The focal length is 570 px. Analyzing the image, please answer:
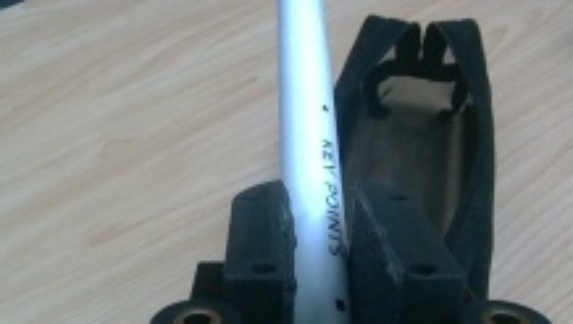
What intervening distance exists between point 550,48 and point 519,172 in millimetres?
120

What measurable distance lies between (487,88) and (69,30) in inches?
11.76

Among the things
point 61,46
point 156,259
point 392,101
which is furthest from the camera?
point 61,46

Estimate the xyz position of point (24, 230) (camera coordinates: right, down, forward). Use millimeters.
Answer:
(-139, 36, 296)

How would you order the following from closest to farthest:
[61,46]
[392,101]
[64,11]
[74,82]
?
[392,101], [74,82], [61,46], [64,11]

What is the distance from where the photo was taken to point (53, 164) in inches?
12.95

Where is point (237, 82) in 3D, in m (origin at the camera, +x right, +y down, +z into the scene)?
(-0.032, -0.050, 0.376)

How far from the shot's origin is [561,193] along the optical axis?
0.306 m

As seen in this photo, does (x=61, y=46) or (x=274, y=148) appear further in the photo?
(x=61, y=46)

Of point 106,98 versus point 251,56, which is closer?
point 106,98

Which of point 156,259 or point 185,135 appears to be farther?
point 185,135

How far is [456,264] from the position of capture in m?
0.079

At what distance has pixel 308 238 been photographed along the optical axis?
0.110 meters

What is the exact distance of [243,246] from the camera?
0.085 metres

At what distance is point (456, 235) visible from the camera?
201 mm

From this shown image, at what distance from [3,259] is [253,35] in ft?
0.734

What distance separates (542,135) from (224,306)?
306 millimetres

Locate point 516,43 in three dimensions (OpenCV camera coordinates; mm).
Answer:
(154, -79, 397)

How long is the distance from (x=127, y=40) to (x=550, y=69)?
0.285 metres

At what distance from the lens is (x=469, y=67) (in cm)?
27.4

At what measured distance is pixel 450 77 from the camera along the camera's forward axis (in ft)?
1.068

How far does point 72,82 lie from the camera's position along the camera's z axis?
0.380 m

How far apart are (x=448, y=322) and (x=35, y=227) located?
27.1 cm
